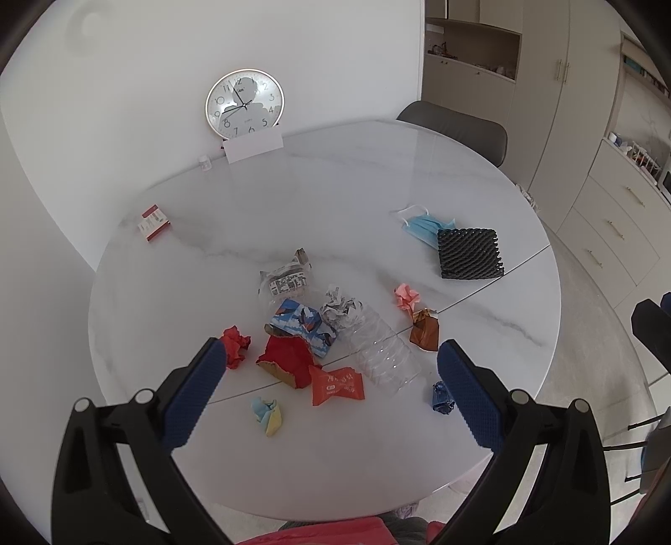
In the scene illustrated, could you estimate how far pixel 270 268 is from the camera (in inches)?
18.45

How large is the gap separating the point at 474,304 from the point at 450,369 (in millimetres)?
358

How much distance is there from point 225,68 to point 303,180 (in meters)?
0.474

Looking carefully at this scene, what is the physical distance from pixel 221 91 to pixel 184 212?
1.328ft

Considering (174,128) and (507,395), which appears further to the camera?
(174,128)

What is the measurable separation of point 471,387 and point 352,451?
27.8 centimetres

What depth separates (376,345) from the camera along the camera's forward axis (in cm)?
36.5

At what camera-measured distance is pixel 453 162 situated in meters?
0.681

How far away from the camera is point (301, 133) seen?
0.844m

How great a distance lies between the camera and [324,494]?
242 millimetres

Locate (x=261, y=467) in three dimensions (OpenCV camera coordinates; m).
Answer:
(-0.093, 0.261, 0.267)

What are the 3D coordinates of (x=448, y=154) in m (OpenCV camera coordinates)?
(0.383, -0.385, 0.710)

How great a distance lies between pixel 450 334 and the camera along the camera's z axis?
36.7cm

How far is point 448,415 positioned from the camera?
29.3 cm

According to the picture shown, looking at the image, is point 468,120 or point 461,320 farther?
point 468,120

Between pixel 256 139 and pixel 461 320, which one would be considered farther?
pixel 256 139

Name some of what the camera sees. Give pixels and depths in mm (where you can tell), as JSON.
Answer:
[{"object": "clear plastic bottle", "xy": [384, 352]}, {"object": "red paper ball", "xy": [236, 342], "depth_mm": 331}, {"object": "grey chair", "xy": [457, 126], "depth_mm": 802}, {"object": "torn red box", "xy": [287, 356], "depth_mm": 341}, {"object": "white card", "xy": [253, 147], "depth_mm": 736}, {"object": "blue face mask", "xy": [424, 227], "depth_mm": 492}]

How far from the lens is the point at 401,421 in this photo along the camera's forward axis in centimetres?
29.8
